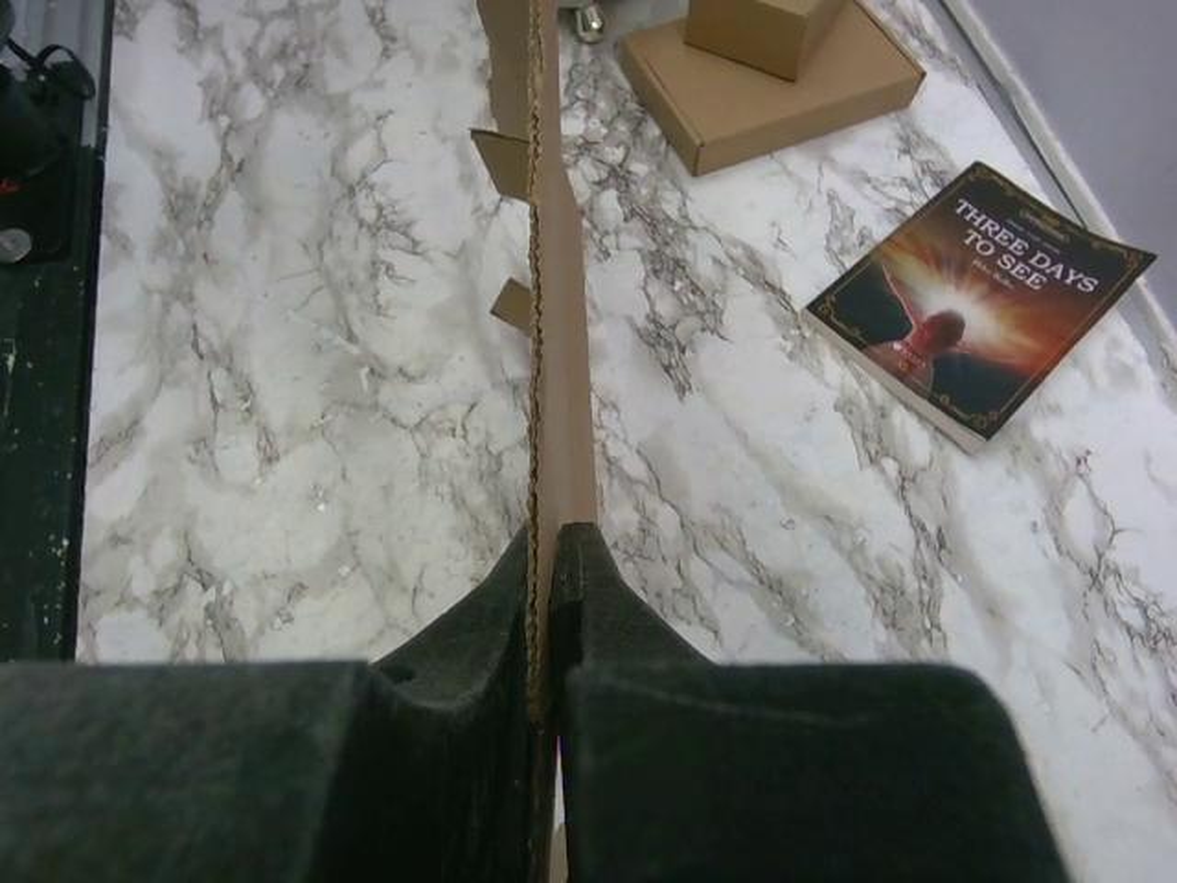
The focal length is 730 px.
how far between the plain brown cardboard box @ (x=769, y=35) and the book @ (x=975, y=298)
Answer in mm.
That's roughly 243 mm.
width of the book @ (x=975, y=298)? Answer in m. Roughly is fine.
Roughly 0.14 m.
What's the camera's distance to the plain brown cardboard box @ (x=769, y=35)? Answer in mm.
527 mm from the camera.
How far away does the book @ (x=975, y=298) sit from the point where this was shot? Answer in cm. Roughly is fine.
Looks like 50 cm.
